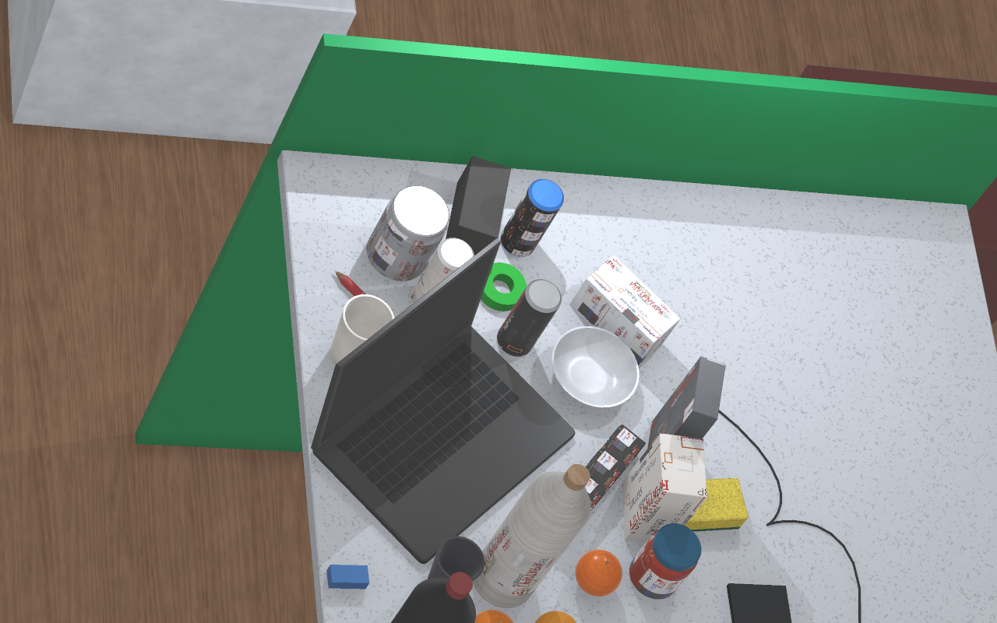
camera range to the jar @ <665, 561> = 4.3 m
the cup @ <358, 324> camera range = 4.4 m
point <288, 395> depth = 5.2 m
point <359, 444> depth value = 4.4 m
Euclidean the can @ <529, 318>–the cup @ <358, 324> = 0.2 m
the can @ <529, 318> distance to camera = 4.5 m
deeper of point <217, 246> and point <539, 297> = point <217, 246>
